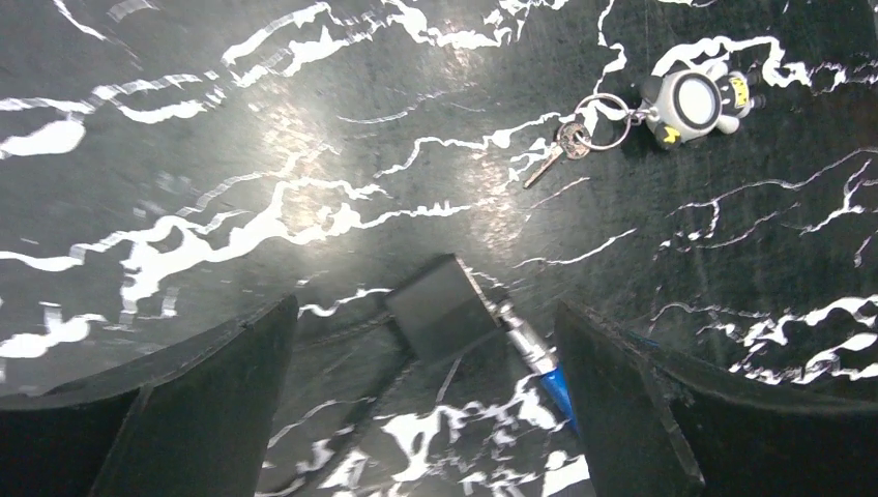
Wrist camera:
In a top-bottom mirrored copy of this photo, which side shows the round toy charm located at <692, 105>, right or left?
a. right
b. left
a.
Someone faces the lens and wants the small silver key located at <549, 157>. Starting from the round toy charm located at <692, 105>, which way should they reach, their left or right?
a. right
b. left
a.
